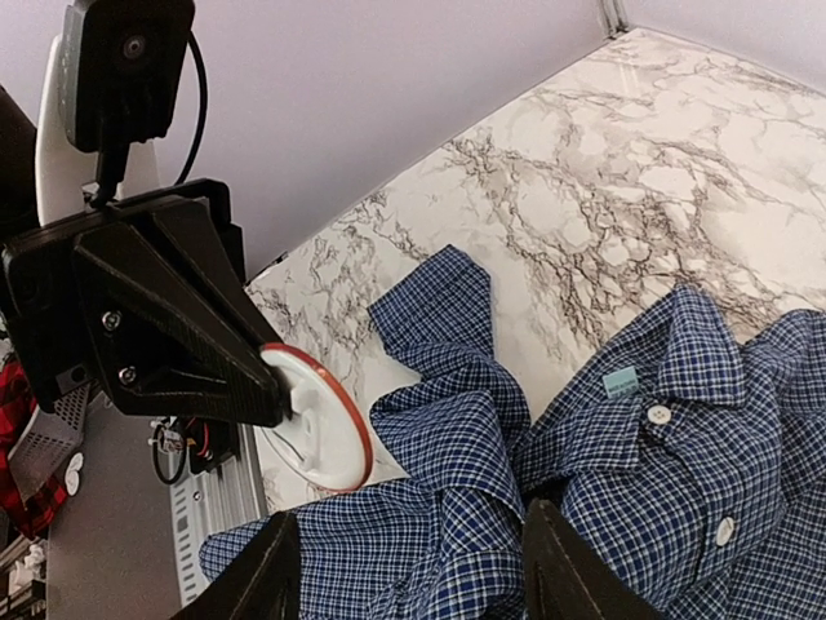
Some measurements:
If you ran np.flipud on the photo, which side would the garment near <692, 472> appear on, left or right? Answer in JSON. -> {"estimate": "right"}
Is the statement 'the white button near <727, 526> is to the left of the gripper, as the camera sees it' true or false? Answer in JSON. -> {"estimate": "false"}
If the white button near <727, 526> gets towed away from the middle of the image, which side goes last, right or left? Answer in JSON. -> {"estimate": "left"}
